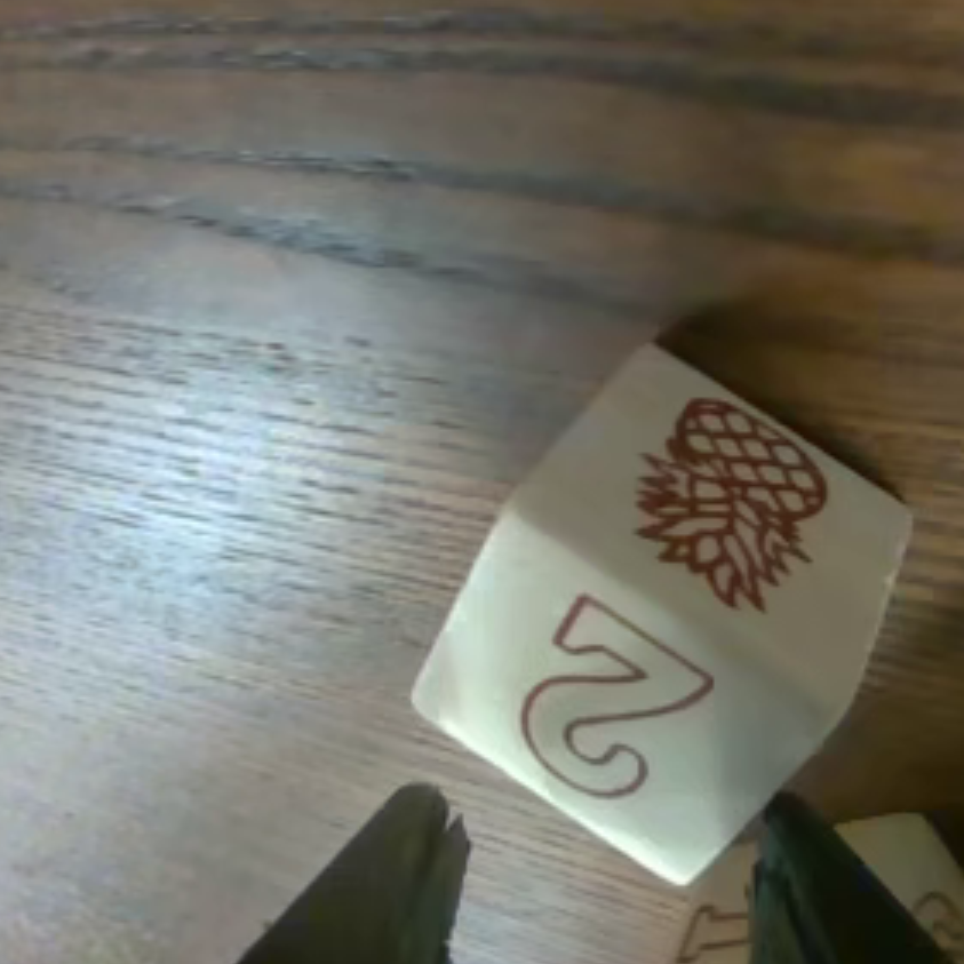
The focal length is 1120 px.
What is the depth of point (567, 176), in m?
0.104
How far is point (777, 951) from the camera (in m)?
0.082
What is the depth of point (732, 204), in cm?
9.9
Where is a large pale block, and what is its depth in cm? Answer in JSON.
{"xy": [660, 629], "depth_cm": 8.8}
